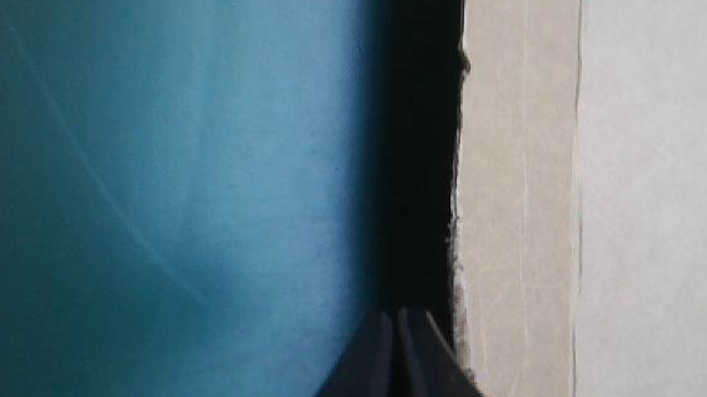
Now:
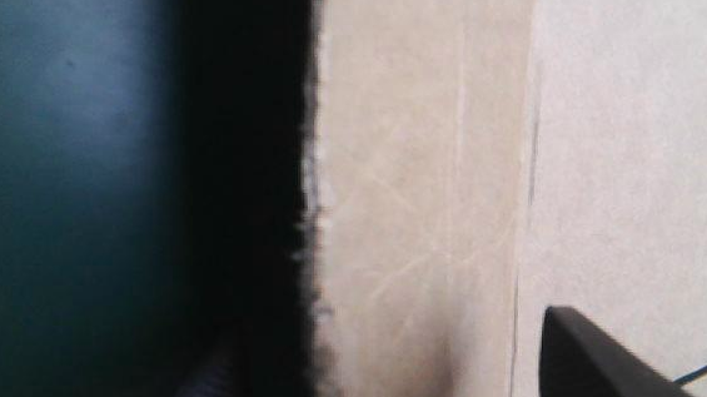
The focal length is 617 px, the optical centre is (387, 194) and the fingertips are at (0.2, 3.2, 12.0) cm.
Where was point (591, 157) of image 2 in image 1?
[623, 252]
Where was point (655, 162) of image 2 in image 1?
[675, 262]
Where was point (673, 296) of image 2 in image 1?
[705, 370]
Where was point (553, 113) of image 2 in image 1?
[592, 218]
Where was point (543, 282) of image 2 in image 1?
[593, 335]
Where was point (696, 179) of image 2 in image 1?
out of view
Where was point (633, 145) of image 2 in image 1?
[656, 248]
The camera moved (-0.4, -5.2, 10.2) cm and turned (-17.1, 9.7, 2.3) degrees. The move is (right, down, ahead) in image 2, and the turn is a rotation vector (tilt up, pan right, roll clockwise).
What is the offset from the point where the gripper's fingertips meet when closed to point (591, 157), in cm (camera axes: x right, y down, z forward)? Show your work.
Match in image 1: (623, 252)
Lens distortion: small
Corrected for the turn = (623, 252) rotated by (17.1, -9.7, -2.3) degrees = (510, 60)
Parallax in y = 60 - 157 = -97 px
Pixels from centre = 60 - 194 = -134 px
Depth = (focal length * move down - pixels from centre * move ahead) / parallax = (617 * (-5.2) - (-134) * 10.2) / (-97) = (-3208.4 - (-1366.8)) / (-97) = -1841.6 / (-97) = 19.0 cm
Right of the camera = (x - centre x) * depth / focal length = (591 - 387) * 19.0 / 617 = 6.3 cm
Down from the camera = (y - centre y) * depth / focal length = (157 - 194) * 19.0 / 617 = -1.1 cm
From the fingertips = (right, down, depth) - fingertips = (6.3, -1.1, 19.0) - (0.2, 3.2, 12.0) = (6.1, -4.3, 7.0) cm
If I closed now, would that point be between the fingertips? no
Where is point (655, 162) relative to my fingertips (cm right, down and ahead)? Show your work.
Match in image 1: (675, 262)
Lens distortion: small
Corrected for the turn = (675, 262) rotated by (17.1, -9.7, -2.3) degrees = (557, 68)
Parallax in x = 557 - 655 = -98 px
Pixels from centre = 557 - 387 = 170 px
Depth = (focal length * move right - pixels from centre * move ahead) / parallax = (617 * (-0.4) - 170 * 10.2) / (-98) = (-246.8 - 1734) / (-98) = -1980.8 / (-98) = 20.2 cm
Right of the camera = (x - centre x) * depth / focal length = (655 - 387) * 20.2 / 617 = 8.8 cm
Down from the camera = (y - centre y) * depth / focal length = (162 - 194) * 20.2 / 617 = -1.0 cm
From the fingertips = (right, down, depth) - fingertips = (8.8, -1.0, 20.2) - (0.2, 3.2, 12.0) = (8.6, -4.2, 8.2) cm
If I closed now, would that point be between the fingertips? no
